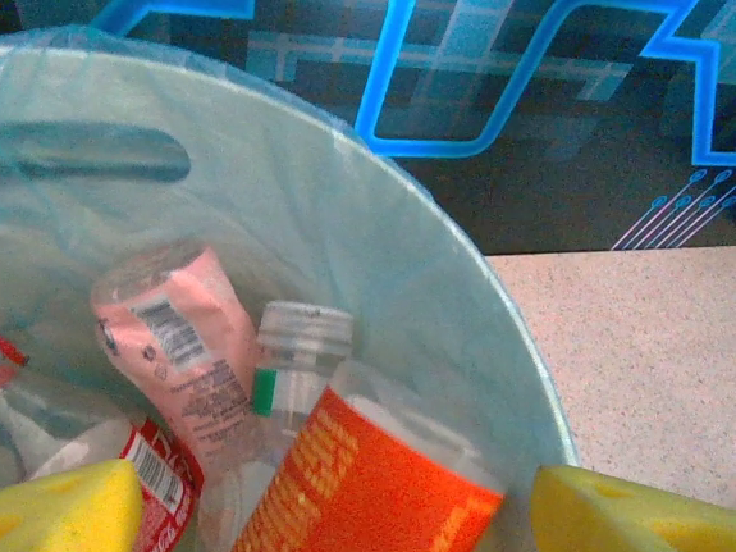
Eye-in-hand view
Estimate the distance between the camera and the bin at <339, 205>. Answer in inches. Its depth is about 7.2 inches.
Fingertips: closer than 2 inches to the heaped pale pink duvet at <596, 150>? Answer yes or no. I can't answer that: there isn't a heaped pale pink duvet in the photo.
